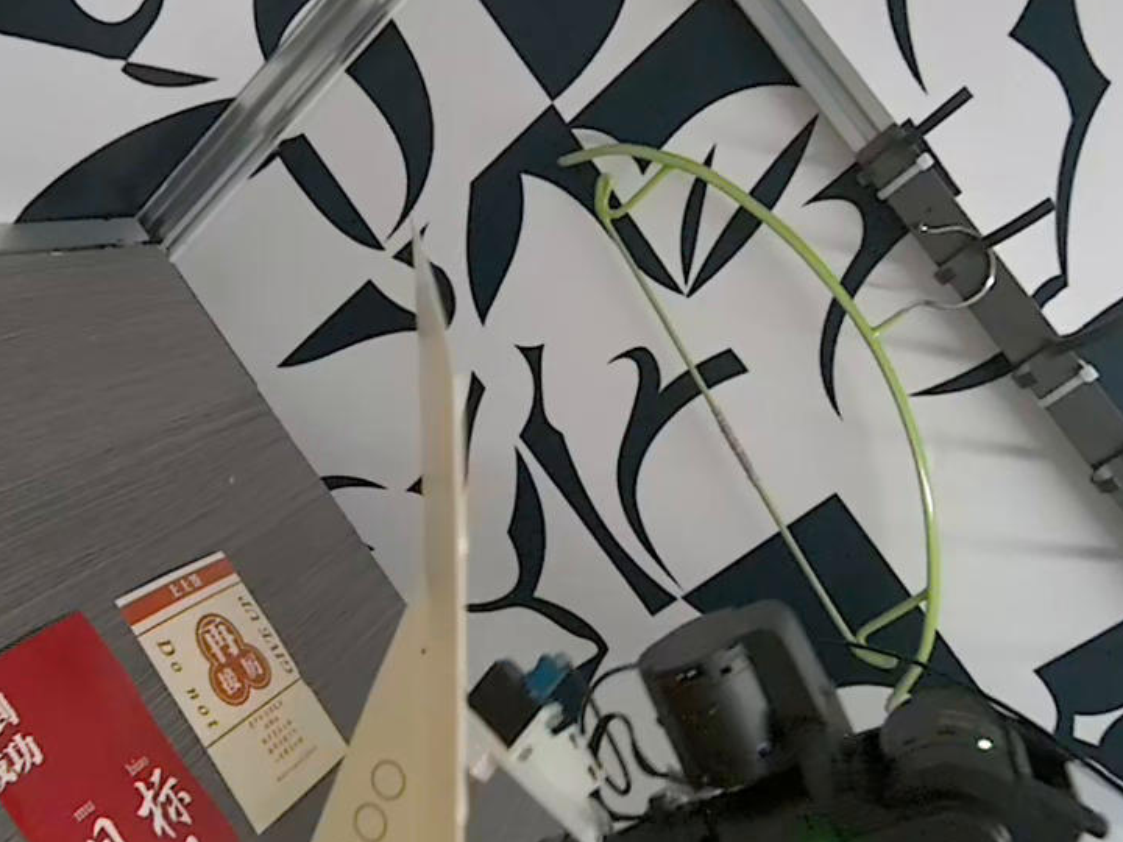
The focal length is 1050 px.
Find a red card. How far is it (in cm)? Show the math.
Pixel: (111, 808)
Edge pixels: (24, 834), (163, 738)
Size in the image = √((163 - 24)² + (834 - 738)²) = 169 px
Physical size ≈ 8.7 cm
Distance = focal length × physical size / size in the image = 1050 × 8.7 / 169 = 54.1 cm
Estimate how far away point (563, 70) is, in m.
0.762
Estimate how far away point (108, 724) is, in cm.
53.3
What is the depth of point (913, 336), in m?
0.710
